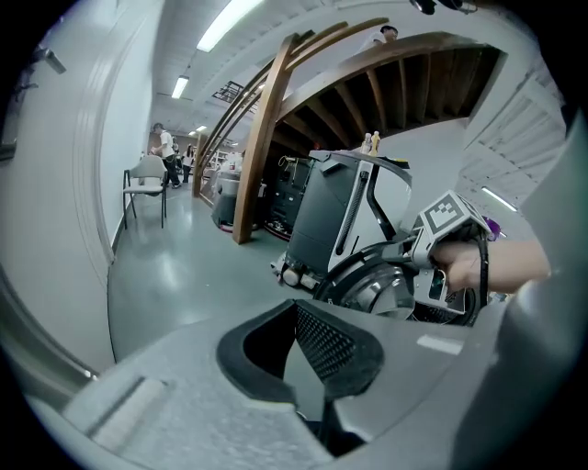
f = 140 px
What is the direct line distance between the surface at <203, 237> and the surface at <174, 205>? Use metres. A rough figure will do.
1.30
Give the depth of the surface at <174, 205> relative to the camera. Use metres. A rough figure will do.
1.93
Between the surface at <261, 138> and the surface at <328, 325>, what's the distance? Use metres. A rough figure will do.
1.38
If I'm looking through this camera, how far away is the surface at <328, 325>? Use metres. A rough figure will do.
0.07
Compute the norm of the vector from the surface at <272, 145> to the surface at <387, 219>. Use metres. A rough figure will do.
1.52
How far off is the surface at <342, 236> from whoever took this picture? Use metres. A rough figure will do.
0.82
